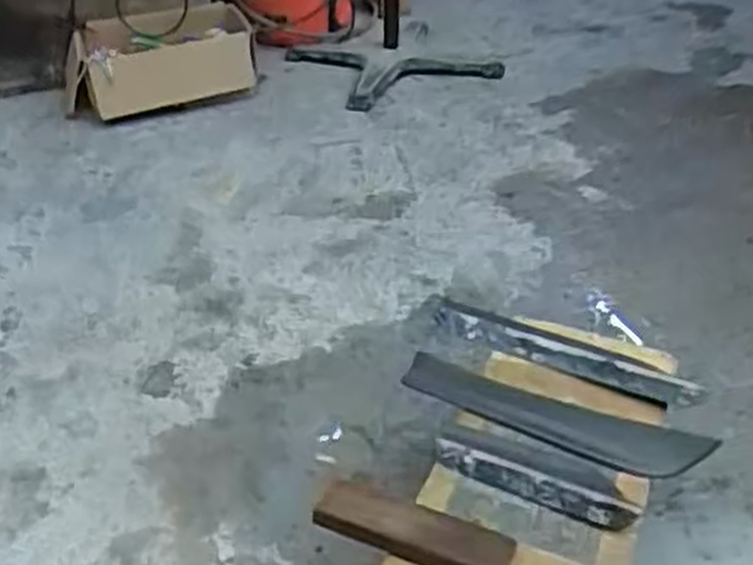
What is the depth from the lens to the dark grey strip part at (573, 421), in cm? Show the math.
Edges: (403, 375), (700, 462)
Real size across the line of sight: about 29.6 cm
Apparent size = sqrt((700 - 403)^2 + (462 - 375)^2) = 309 px
Focal length: about 890 px
Depth = focal length * real size / apparent size = 890 * 29.6 / 309 = 85.3 cm
